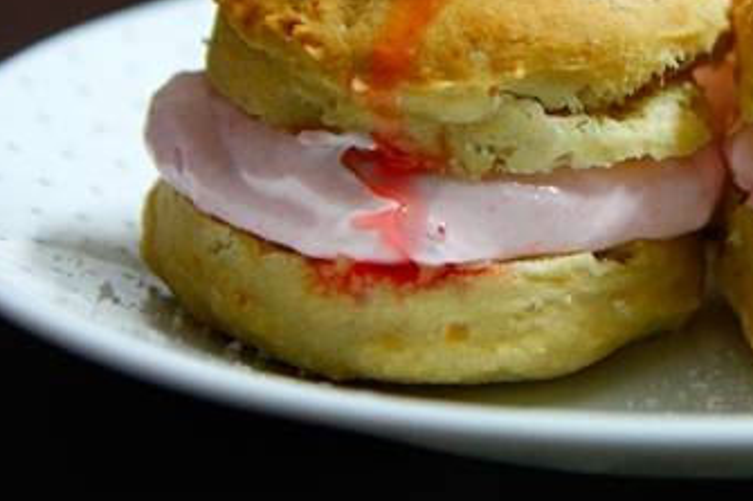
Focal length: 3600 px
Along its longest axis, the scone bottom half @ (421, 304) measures 2.4 inches.
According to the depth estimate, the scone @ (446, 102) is 15.7 inches from the camera.
